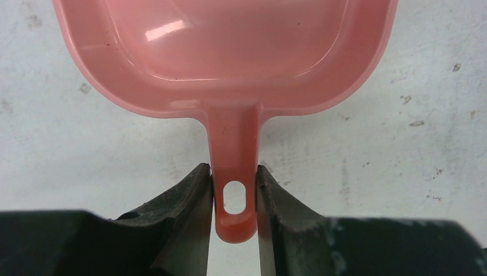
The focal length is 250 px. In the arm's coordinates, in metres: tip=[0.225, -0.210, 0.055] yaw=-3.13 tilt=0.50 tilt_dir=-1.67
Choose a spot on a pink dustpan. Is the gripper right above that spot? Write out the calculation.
Pink dustpan: pixel (230, 63)
Spot straight below the gripper: (232, 141)
Error right in the picture ≈ -0.001 m
Error up in the picture ≈ 0.060 m
Picture right, in the arm's axes = (cos(yaw), sin(yaw)) = (cos(-3.13), sin(-3.13)) = (-1.000, -0.012)
Picture up, in the arm's axes = (-sin(yaw), cos(yaw)) = (0.012, -1.000)
Move = error right × picture right + error up × picture up = -0.001 × (-1.000, -0.012) + 0.060 × (0.012, -1.000) = (0.002, -0.060) m
New position = tip + move = (0.225, -0.210) + (0.002, -0.060) = (0.227, -0.270) m
Distance to move = √(0.002² + (-0.060)²) = 0.060 m
Lined up (within 0.02 m)? 0.060 ≥ 0.02, so no
